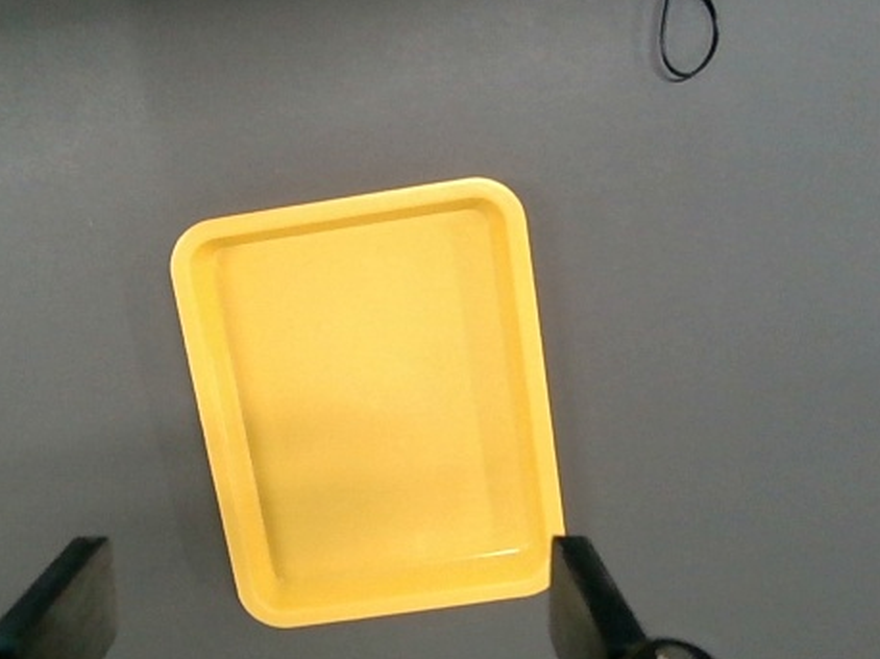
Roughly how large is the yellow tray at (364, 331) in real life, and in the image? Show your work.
Real size ≈ 33.6 cm
Opposite edges: (341, 198), (405, 612)
Apparent size = √((405 − 341)² + (612 − 198)²) = 419 px
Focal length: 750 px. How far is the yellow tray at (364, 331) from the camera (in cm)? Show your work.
Distance from the camera = focal length × real size ÷ apparent size = 750 × 33.6 ÷ 419 = 60.1 cm
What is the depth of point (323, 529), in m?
0.618
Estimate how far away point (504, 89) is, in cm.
55.5
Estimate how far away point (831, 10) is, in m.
0.539
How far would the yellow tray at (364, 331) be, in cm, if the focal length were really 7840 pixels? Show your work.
Distance from the camera = focal length × real size ÷ apparent size = 7840 × 33.6 ÷ 419 = 628.7 cm
